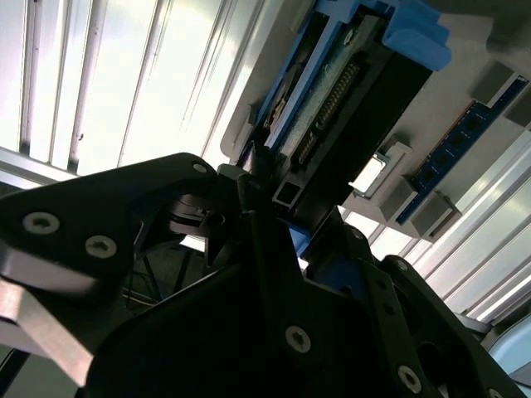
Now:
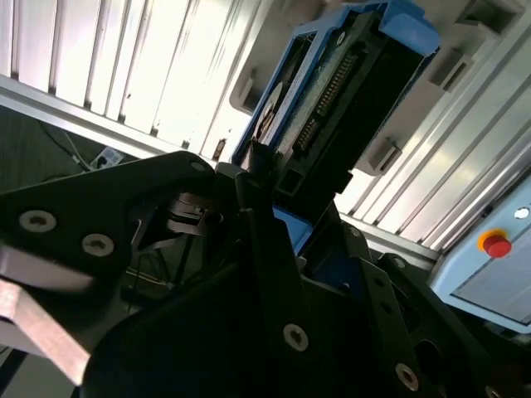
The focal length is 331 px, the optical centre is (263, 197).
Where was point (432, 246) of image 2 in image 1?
[480, 318]
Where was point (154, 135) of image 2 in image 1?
hidden
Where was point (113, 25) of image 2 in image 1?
[48, 42]
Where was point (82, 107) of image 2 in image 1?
[17, 152]
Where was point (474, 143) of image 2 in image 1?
out of view
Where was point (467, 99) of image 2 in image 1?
out of view
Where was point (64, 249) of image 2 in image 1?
on the gripper
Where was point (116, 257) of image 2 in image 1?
on the gripper
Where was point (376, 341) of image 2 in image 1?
on the gripper
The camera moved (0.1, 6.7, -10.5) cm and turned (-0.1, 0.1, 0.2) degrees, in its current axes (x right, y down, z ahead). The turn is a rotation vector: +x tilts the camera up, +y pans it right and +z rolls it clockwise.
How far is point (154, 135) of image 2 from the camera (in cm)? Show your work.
Same point in image 1: hidden, so can't triangulate
Depth by eye ≈ 40.4 cm
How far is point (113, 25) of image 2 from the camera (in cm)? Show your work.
Same point in image 1: (48, 42)
Lens distortion: small
With the camera's turn undone = (48, 42) rotated by (0.1, -0.1, -0.2) degrees = (46, 42)
Parallax in x = 46 - 113 = -67 px
Pixels from centre = 46 - 263 = -217 px
Depth = (focal length · move right - pixels from centre · move ahead) / parallax = (331 · 0.1 - (-217) · (-10.5)) / (-67) = (33.1 - 2278.5) / (-67) = -2245.4 / (-67) = 33.5 cm
